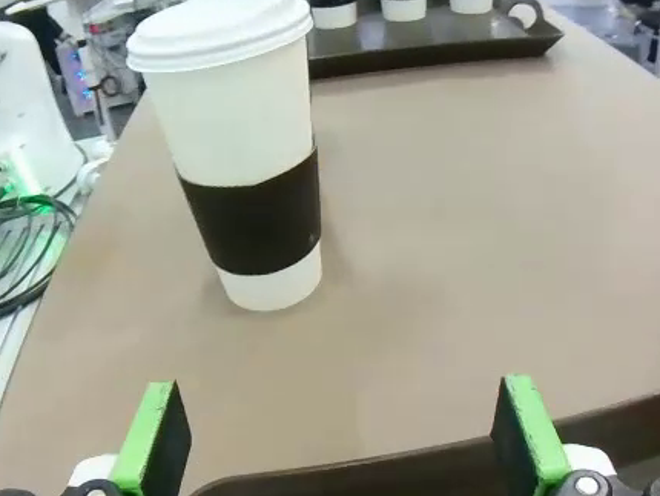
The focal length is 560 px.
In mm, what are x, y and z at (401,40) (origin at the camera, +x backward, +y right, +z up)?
(-666, 89, 262)

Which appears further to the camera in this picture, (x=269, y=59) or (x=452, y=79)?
(x=452, y=79)

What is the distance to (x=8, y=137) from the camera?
69.3 centimetres

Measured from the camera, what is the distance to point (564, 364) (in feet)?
0.855

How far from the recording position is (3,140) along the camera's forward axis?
694 mm

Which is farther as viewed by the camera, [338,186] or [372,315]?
[338,186]

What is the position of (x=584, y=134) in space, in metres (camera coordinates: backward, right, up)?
(-0.442, 0.221, 0.098)

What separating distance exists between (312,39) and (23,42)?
0.405 meters

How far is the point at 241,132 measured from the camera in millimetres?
242

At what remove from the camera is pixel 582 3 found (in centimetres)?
395.2

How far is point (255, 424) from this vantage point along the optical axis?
0.843 feet

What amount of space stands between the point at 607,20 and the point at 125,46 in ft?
10.994

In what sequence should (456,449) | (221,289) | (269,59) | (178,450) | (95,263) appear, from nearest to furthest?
(178,450), (456,449), (269,59), (221,289), (95,263)

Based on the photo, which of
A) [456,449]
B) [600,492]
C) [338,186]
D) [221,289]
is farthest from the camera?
[338,186]

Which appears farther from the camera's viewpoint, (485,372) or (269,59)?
(485,372)

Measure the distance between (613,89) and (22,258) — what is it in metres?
0.729

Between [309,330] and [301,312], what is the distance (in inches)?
0.62

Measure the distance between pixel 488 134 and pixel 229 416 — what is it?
1.063 ft

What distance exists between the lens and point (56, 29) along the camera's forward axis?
265.7cm

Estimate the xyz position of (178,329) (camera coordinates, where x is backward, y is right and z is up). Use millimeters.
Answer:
(-315, -88, -48)

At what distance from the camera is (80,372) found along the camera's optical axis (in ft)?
0.966

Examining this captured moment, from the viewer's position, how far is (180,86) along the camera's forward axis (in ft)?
0.739

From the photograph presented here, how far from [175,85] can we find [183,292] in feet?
0.500
